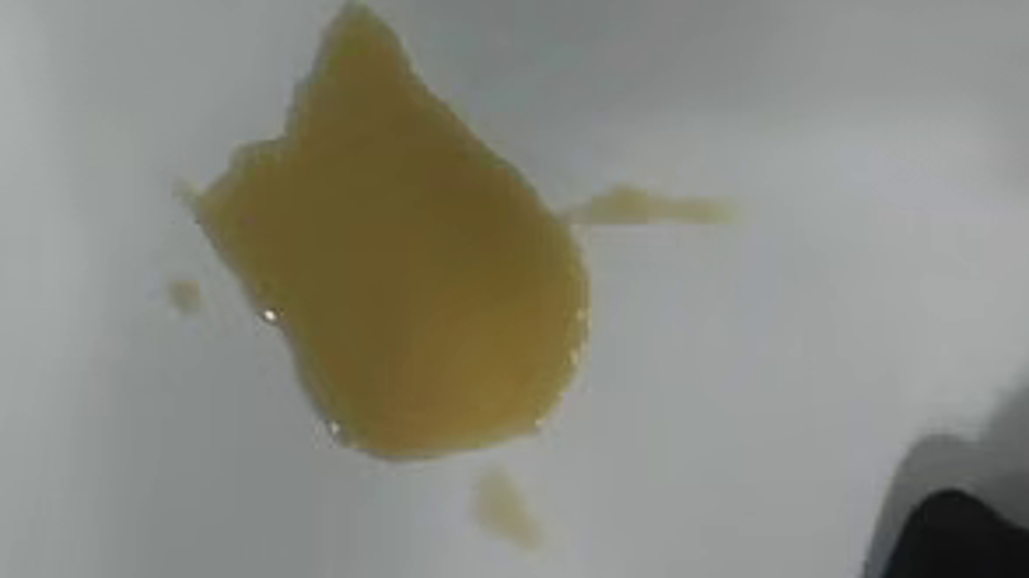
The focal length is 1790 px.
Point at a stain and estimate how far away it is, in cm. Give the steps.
Location: (418, 271)
Edge pixels: (276, 136), (537, 424)
Size in the image = √((537 - 276)² + (424 - 136)²) = 389 px
Real size ≈ 5.2 cm
Distance from the camera = focal length · real size / size in the image = 1790 · 5.2 / 389 = 23.9 cm
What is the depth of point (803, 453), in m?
0.228
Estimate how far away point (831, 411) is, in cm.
22.6
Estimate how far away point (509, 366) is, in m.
0.238
